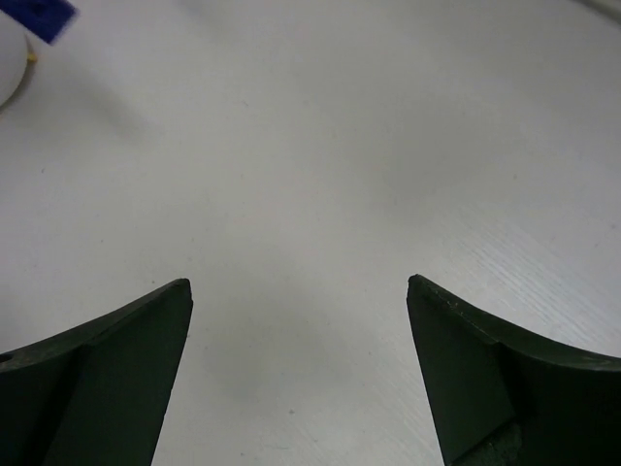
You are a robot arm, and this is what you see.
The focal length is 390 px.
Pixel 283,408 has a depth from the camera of 35.3 cm.
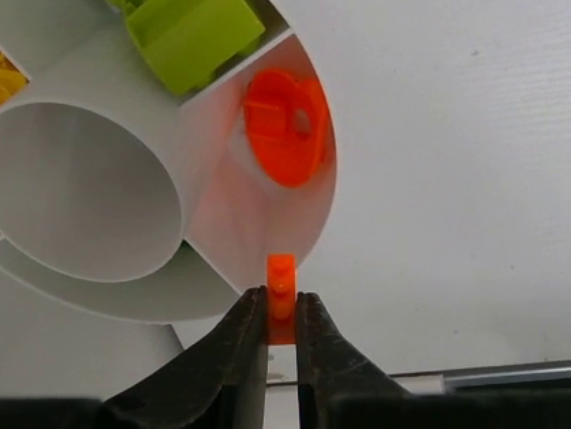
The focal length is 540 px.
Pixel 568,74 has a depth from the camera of 23.2 cm.
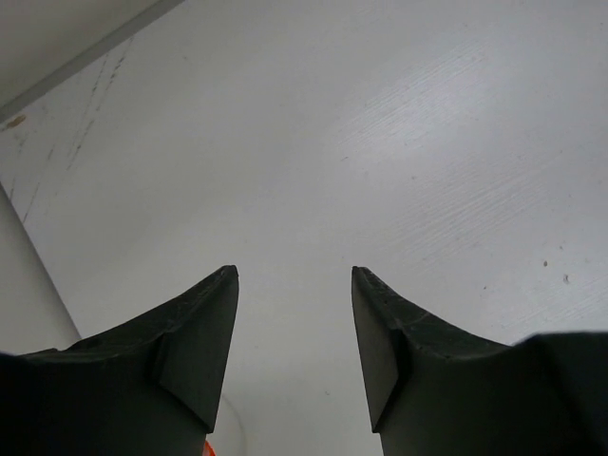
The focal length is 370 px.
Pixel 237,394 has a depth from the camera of 44.3 cm.
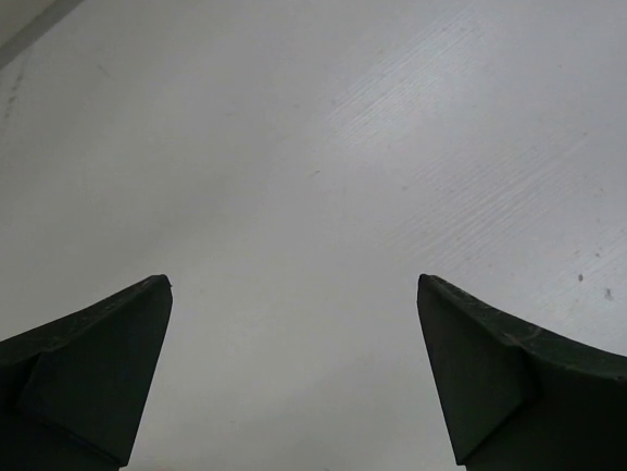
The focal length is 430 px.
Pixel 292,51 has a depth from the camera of 39.2 cm.
